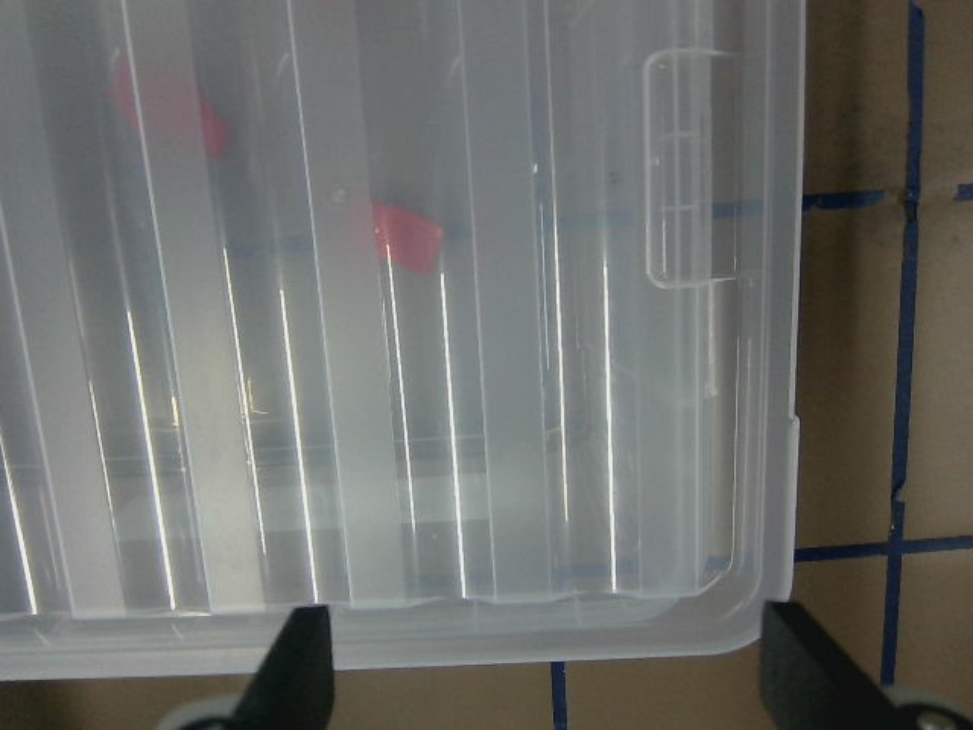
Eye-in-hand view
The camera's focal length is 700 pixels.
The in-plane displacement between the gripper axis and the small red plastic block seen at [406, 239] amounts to 6 cm to the left and 10 cm up.
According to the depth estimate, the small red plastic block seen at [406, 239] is 36 cm from the camera.
